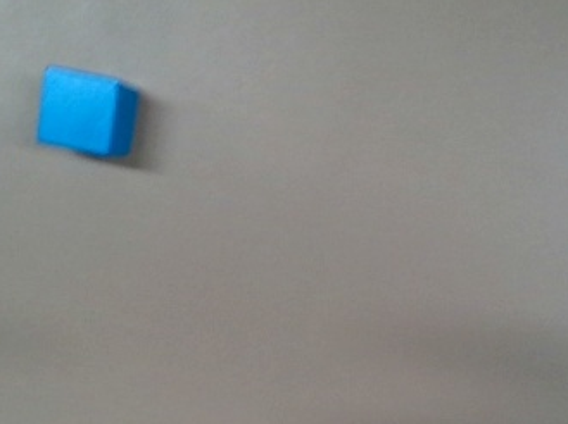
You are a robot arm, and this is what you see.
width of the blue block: 59 mm
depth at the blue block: 418 mm
